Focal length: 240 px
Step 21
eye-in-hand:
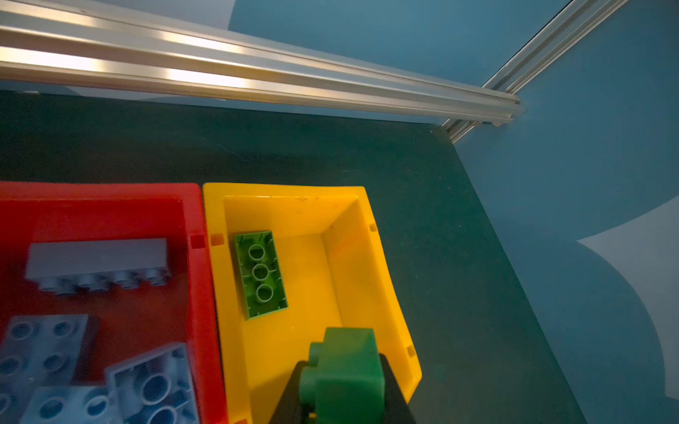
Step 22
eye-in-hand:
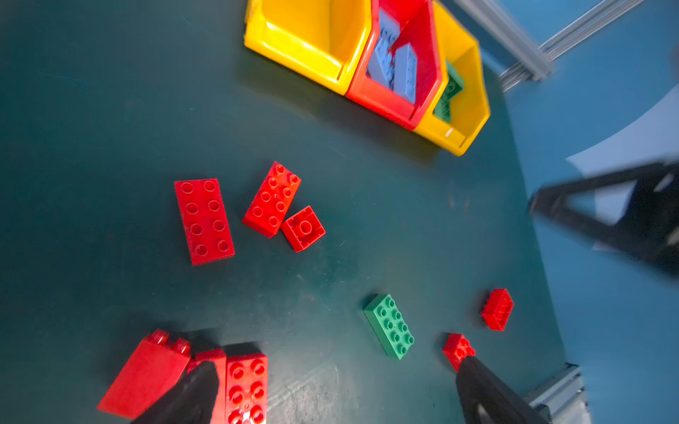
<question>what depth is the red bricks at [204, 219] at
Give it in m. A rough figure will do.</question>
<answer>0.19 metres.</answer>
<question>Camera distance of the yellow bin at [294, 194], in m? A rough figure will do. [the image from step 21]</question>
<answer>Maybe 0.17 metres.</answer>
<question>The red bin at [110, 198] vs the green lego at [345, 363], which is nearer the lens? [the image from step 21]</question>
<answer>Closer: the green lego</answer>
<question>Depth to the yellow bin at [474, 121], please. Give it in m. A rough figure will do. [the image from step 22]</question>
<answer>I'd estimate 0.38 metres.</answer>
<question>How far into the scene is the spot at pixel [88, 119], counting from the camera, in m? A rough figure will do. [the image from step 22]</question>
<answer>Estimated at 0.18 metres.</answer>
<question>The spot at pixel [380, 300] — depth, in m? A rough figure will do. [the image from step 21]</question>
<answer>Roughly 0.17 metres.</answer>
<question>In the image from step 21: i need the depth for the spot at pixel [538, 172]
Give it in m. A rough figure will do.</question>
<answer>Around 0.39 metres.</answer>
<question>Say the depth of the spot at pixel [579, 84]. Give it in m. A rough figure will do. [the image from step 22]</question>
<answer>Somewhere near 0.56 metres.</answer>
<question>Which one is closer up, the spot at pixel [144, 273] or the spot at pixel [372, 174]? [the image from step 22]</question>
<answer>I'd say the spot at pixel [144, 273].</answer>
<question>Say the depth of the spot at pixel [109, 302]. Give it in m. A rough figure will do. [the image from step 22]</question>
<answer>Its depth is about 0.17 metres.</answer>
